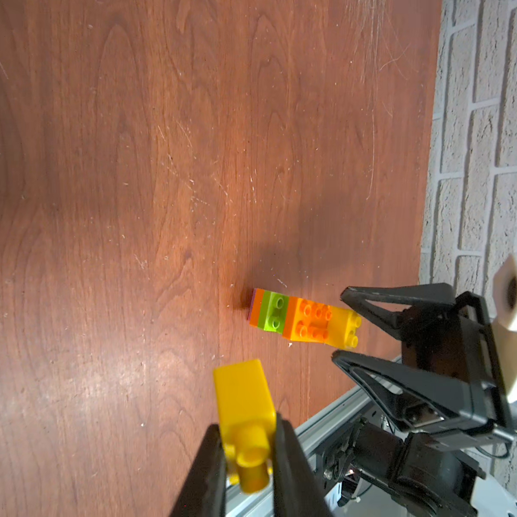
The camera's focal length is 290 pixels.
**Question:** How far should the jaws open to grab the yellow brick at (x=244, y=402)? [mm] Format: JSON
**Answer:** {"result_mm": 15}

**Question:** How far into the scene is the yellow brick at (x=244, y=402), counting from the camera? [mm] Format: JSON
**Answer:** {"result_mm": 78}

